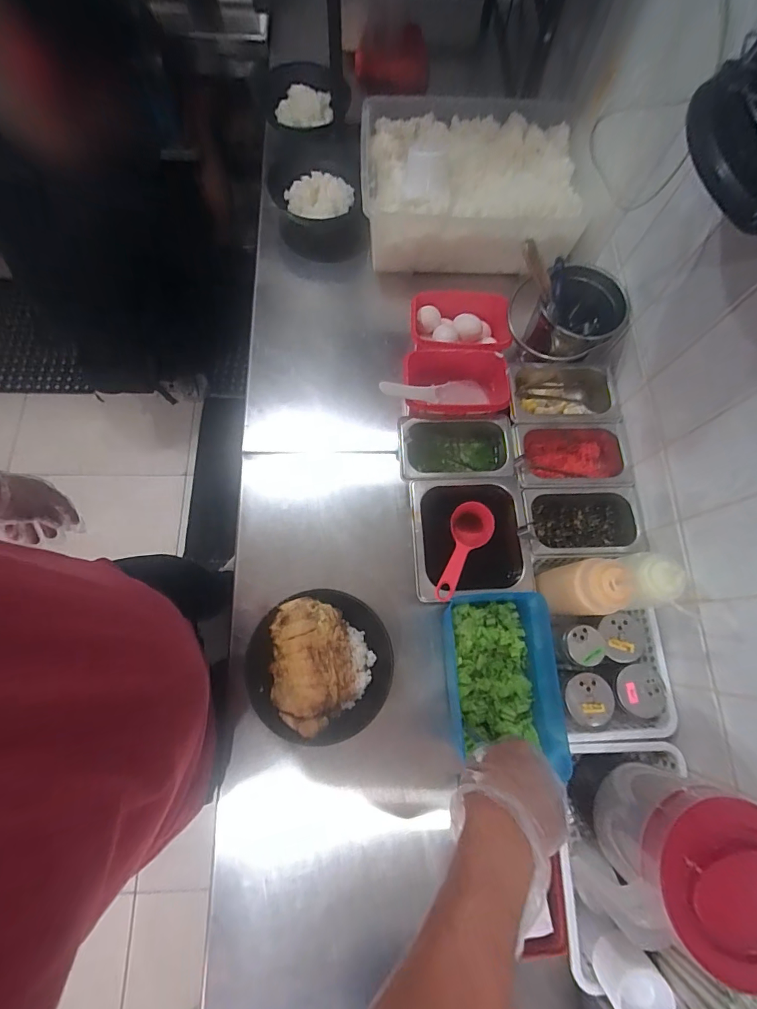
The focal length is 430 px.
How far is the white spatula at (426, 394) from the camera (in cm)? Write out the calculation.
Edges: (382, 393), (485, 393)
Actual size ≈ 15.9 cm
Size in pixels = 485 − 382 = 103 px
Depth = focal length × actual size / size in pixels = 430 × 15.9 / 103 = 66.4 cm
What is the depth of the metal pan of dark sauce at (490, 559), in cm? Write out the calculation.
Edges: (412, 548), (530, 549)
Actual size ≈ 17.5 cm
Size in pixels = √((530 − 412)² + (549 − 548)²) = 118 px
Depth = focal length × actual size / size in pixels = 430 × 17.5 / 118 = 63.8 cm
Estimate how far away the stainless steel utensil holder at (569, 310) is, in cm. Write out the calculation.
Edges: (509, 310), (629, 310)
Actual size ≈ 19.0 cm
Size in pixels = 629 − 509 = 120 px
Depth = focal length × actual size / size in pixels = 430 × 19.0 / 120 = 68.1 cm
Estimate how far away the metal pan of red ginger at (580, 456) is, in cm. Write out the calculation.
Edges: (517, 456), (628, 455)
Actual size ≈ 17.3 cm
Size in pixels = √((628 − 517)² + (456 − 455)²) = 111 px
Depth = focal length × actual size / size in pixels = 430 × 17.3 / 111 = 67.0 cm
